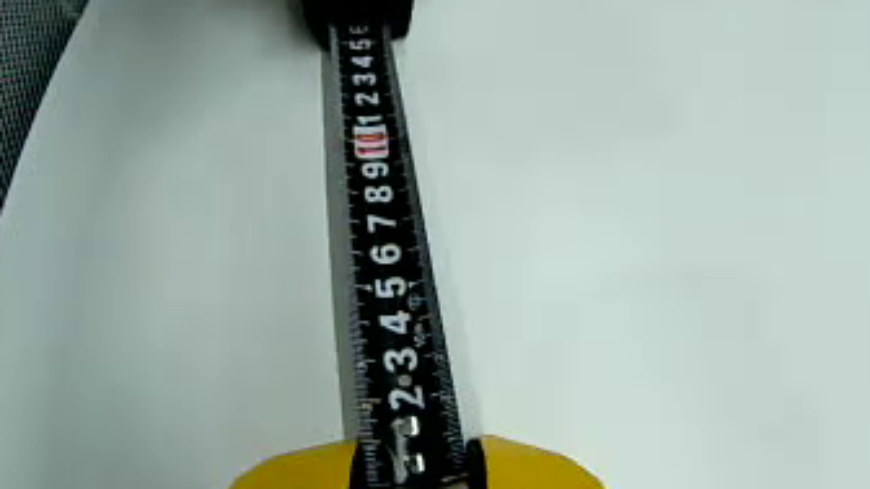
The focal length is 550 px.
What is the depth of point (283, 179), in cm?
17.8
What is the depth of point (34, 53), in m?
0.241
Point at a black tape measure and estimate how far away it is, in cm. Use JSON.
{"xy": [397, 342], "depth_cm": 13.0}
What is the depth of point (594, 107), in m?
0.195
